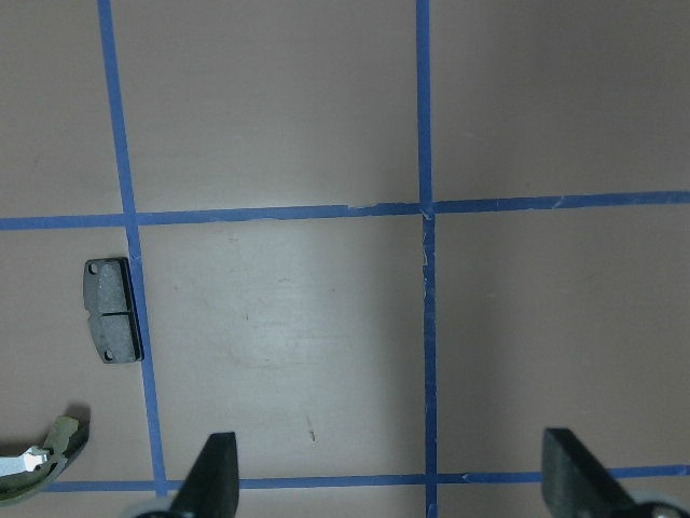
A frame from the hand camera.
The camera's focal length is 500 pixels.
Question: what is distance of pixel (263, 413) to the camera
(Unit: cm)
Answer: 43.6 cm from the camera.

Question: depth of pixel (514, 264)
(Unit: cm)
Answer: 40.8 cm, roughly.

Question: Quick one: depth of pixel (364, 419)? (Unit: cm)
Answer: Estimated at 43.5 cm.

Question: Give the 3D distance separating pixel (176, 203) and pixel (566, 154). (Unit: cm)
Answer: The distance is about 31.2 cm.

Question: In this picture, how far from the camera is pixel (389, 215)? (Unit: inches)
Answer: I'd estimate 15.9 in.

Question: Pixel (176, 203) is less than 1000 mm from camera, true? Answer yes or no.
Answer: yes

